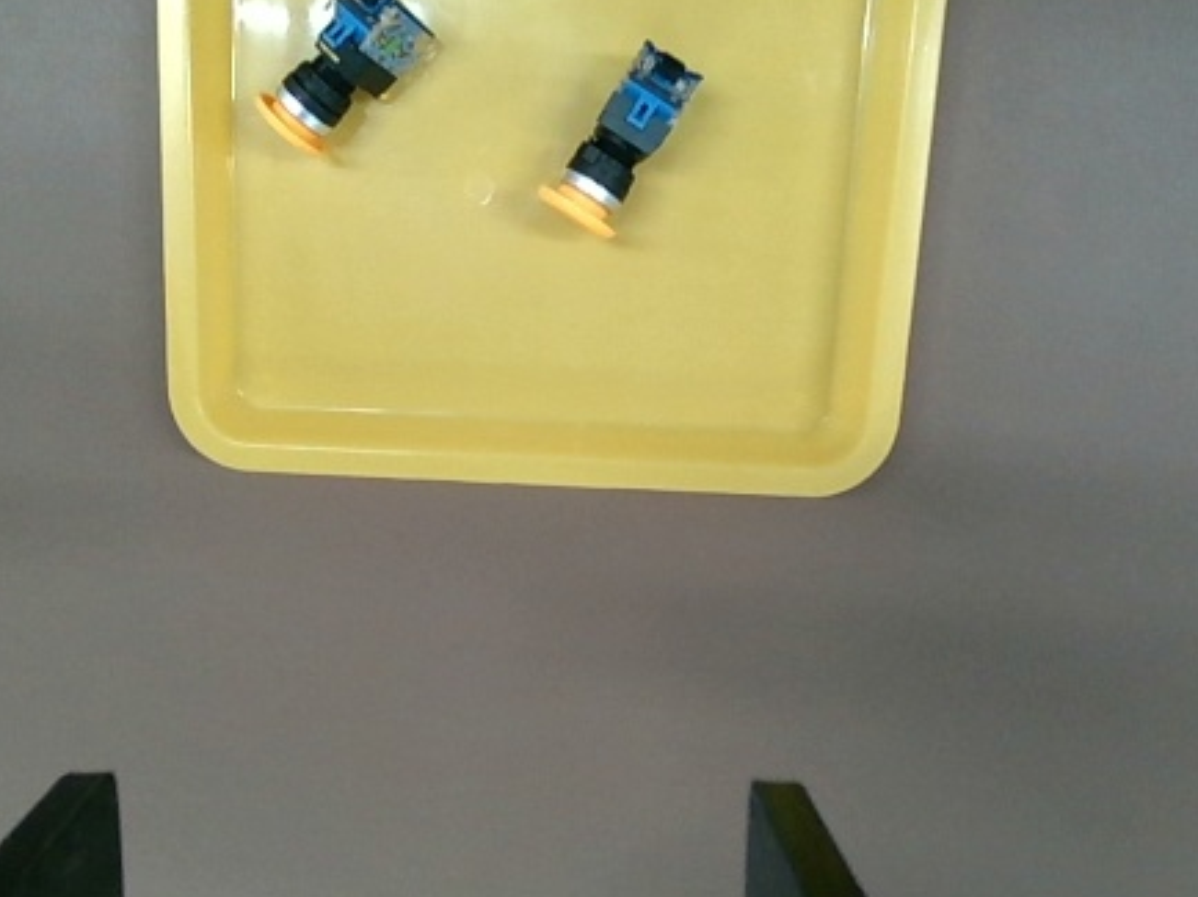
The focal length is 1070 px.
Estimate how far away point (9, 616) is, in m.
0.551
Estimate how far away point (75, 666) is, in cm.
55.5
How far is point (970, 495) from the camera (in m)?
0.518
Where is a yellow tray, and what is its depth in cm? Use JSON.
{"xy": [382, 313], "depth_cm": 51.2}
